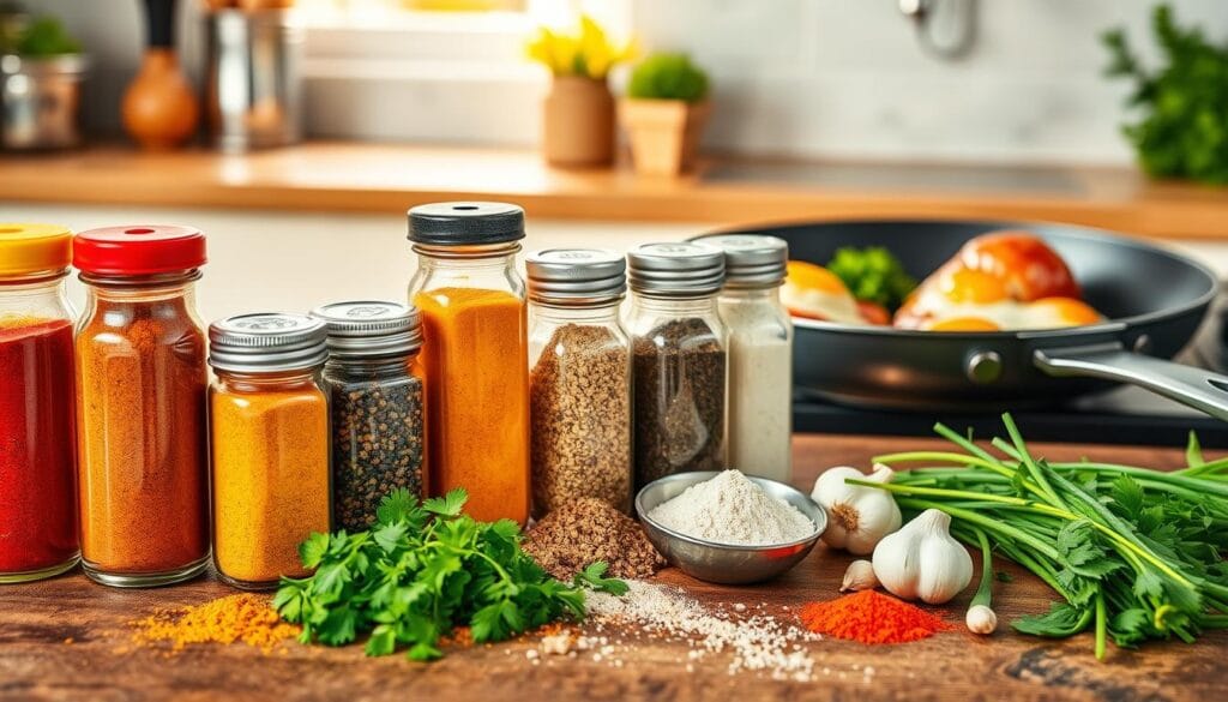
What's the grasp width for the jar of dried herb flakes located at (x=142, y=407)? A rough figure will do. Tell me briefly. 0.05 m wide.
Whats the length of the jar of white powder located at (x=757, y=354)
A rough figure will do. Tell me briefly. Best guess, 0.10 m.
The parsley bunch located at (x=427, y=581) or the jar of white powder located at (x=757, y=354), farther from camera? Tell me briefly. Farther: the jar of white powder
the jar of yellow turmeric powder located at (x=475, y=353), width
A rough figure will do. Tell me briefly. 0.04 m or so.
